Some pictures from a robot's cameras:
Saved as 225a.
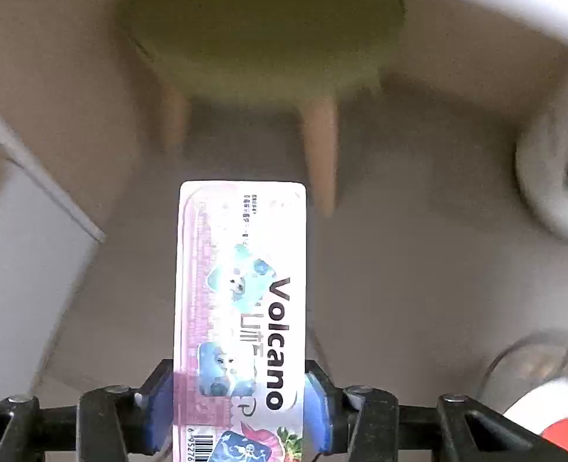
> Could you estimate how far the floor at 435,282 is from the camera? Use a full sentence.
The depth of the floor at 435,282 is 0.860 meters.
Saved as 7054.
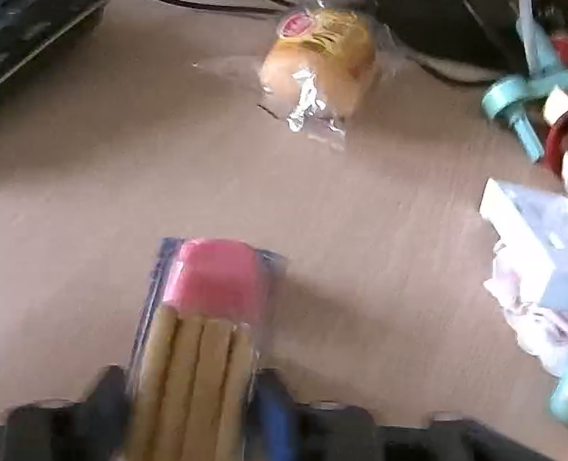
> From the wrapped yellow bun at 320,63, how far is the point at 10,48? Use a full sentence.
The distance from the wrapped yellow bun at 320,63 to the point at 10,48 is 0.136 meters.
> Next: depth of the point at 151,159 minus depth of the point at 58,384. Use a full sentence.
In this image, the point at 151,159 is behind the point at 58,384 by roughly 0.069 meters.
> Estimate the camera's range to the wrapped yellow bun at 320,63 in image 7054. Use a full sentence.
The distance from the camera to the wrapped yellow bun at 320,63 in image 7054 is 0.235 meters.
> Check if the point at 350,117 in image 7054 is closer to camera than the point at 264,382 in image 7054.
No
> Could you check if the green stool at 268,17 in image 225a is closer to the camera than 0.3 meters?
No
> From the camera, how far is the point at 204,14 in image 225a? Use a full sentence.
The point at 204,14 in image 225a appears at a camera distance of 0.567 meters.
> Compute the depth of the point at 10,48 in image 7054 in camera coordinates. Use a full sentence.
The point at 10,48 in image 7054 lies at roughly 0.214 meters from the camera.
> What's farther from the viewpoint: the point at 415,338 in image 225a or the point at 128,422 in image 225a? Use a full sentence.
Comparing how far the point at 415,338 in image 225a and the point at 128,422 in image 225a are from the camera, the farther is the point at 415,338 in image 225a.
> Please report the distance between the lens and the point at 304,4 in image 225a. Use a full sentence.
The distance from the camera to the point at 304,4 in image 225a is 0.567 meters.
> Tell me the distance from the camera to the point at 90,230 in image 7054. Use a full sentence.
The estimated depth of the point at 90,230 in image 7054 from the camera is 0.198 meters.
